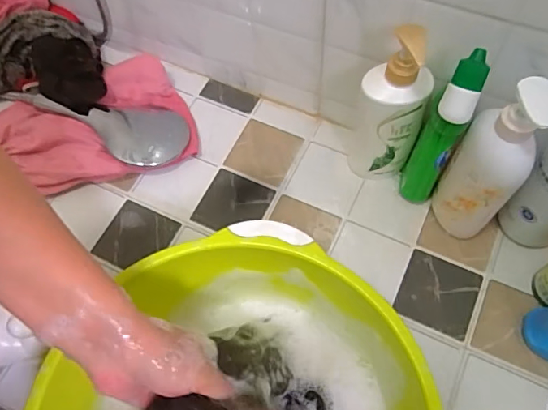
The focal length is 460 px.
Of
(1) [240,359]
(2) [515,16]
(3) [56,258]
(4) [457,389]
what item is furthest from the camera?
(4) [457,389]

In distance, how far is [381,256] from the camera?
24.45 inches

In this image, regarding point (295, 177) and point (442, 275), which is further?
point (295, 177)

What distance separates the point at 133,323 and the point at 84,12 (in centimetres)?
65.9

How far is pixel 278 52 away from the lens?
25.60 inches

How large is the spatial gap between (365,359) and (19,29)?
71.1cm

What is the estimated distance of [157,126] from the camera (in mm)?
723

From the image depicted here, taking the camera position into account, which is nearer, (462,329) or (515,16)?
(515,16)

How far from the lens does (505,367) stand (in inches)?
21.89

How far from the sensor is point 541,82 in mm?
418

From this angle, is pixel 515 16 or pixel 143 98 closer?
pixel 515 16

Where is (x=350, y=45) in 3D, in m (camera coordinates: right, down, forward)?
(0.095, -0.198, 0.574)

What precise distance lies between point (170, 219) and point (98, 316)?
0.352 metres

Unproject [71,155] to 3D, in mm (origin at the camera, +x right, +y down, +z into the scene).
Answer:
(-294, -71, 672)

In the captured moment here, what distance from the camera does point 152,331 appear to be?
1.092 ft

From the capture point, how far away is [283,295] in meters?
0.548

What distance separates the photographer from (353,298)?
1.525 ft

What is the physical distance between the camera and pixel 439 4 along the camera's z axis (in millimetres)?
478

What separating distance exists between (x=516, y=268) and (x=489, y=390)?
16.3 centimetres

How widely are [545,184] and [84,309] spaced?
0.478 metres

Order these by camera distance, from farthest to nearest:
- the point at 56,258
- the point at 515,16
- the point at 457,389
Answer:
the point at 457,389 > the point at 515,16 > the point at 56,258

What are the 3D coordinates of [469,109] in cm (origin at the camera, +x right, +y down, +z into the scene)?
(19.7, -9.6, 46.6)

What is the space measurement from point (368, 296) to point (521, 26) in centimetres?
30.7
